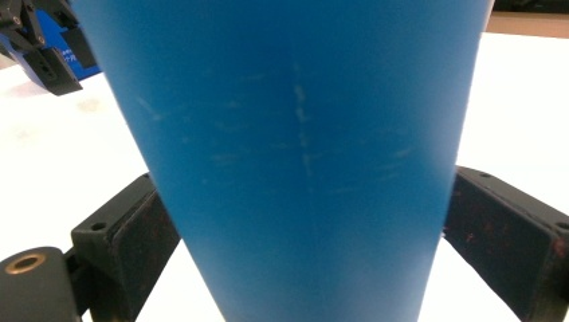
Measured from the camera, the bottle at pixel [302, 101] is 1.0 inches away.
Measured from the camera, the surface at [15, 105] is 14.9 inches away.
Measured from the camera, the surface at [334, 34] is 0.9 inches away.
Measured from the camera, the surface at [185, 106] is 1.1 inches away.
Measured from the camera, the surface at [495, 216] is 2.8 inches away.
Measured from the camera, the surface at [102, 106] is 13.2 inches away.
